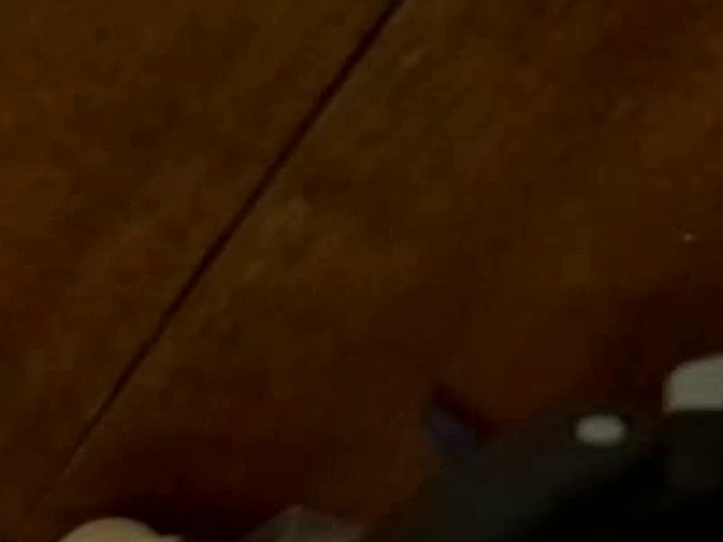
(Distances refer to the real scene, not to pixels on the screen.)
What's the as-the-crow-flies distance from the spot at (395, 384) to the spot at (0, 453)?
7 cm

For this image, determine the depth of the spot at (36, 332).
24 cm

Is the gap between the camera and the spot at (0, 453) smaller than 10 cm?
no

